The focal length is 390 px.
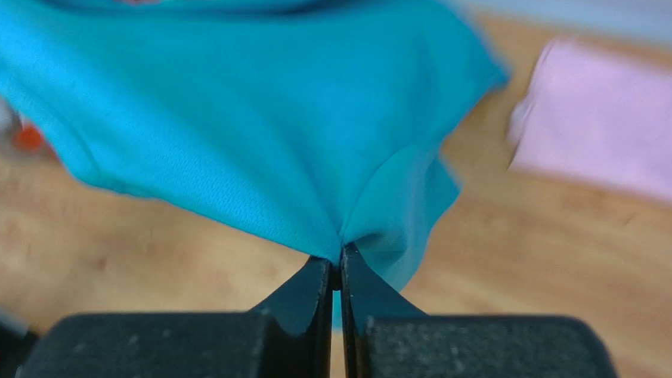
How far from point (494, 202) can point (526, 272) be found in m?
0.094

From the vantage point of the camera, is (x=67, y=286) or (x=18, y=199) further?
(x=18, y=199)

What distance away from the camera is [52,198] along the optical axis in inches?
23.98

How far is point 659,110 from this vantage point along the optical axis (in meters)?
0.473

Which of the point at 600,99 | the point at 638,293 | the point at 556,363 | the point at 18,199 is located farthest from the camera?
the point at 18,199

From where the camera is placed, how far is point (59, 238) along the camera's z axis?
0.583 metres

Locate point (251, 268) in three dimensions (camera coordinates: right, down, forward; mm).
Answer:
(-114, 107, 518)

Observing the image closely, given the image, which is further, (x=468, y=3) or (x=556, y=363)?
(x=468, y=3)

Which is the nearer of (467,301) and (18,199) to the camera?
(467,301)

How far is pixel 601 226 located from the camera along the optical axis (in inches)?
18.11

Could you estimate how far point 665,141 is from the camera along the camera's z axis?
457mm

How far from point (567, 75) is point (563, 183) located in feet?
0.485

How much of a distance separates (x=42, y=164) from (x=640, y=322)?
873 millimetres

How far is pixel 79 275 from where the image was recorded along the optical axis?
55.8 cm

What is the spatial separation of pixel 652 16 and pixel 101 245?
0.868 meters

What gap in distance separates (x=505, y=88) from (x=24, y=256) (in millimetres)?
755

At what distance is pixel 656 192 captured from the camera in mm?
455

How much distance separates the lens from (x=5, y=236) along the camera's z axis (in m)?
0.601

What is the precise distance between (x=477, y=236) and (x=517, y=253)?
0.051 metres

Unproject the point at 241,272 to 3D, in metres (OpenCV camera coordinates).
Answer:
(-0.127, 0.113, 0.518)

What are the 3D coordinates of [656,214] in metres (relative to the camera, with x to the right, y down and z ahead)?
(0.388, 0.031, 0.454)

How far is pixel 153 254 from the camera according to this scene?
0.549m

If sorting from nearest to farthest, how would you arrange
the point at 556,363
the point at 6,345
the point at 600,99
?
the point at 556,363
the point at 600,99
the point at 6,345
